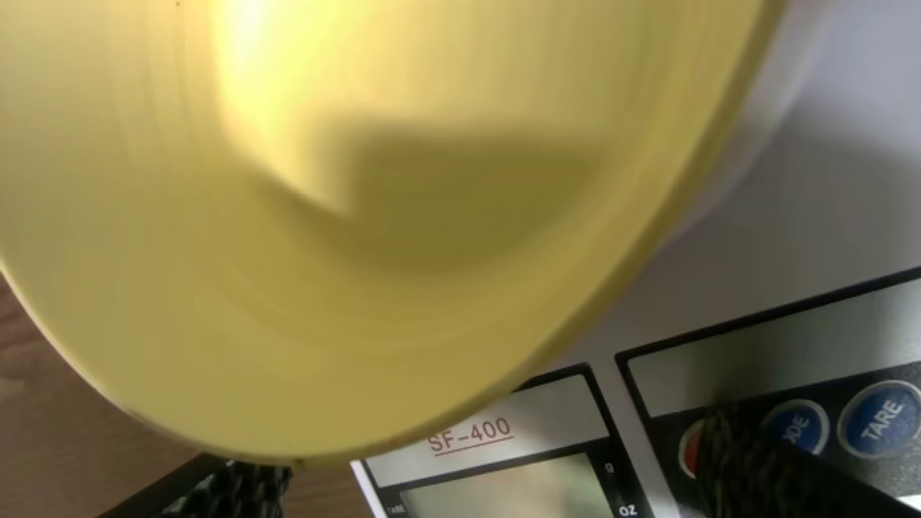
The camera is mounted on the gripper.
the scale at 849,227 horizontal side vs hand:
right
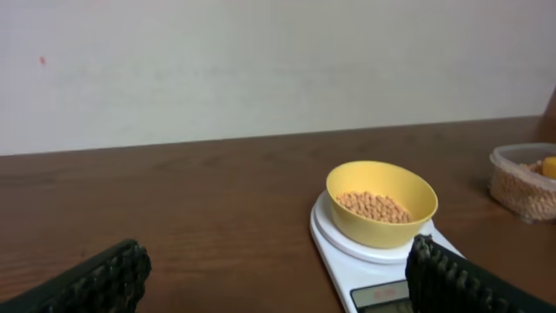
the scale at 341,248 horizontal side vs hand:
right
